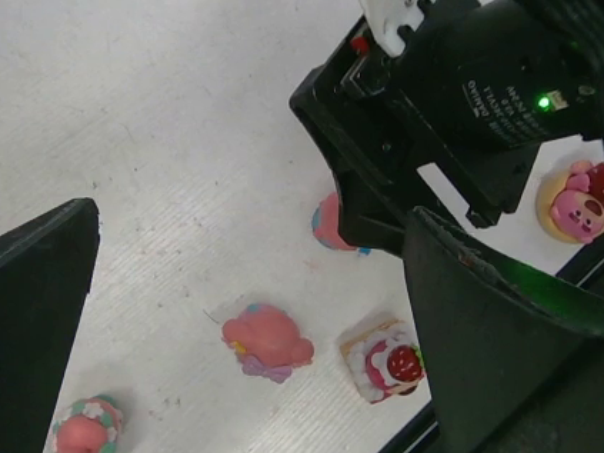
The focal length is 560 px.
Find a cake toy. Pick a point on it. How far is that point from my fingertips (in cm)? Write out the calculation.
Where the fingertips would meet: at (248, 217), depth ~ 14.9 cm
Cake toy: at (383, 357), depth ~ 34.3 cm
Ahead = object depth - fingertip depth = 34.3 - 14.9 = 19.4 cm
Right of the fingertips ~ 7.6 cm
Down from the fingertips ~ 10.9 cm
Straight-line distance = sqrt(ahead**2 + right**2 + down**2) = sqrt(19.4**2 + 7.6**2 + 10.9**2) = 23.5 cm
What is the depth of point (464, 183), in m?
0.21
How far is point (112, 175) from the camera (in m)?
0.41
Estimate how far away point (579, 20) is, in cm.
13.5
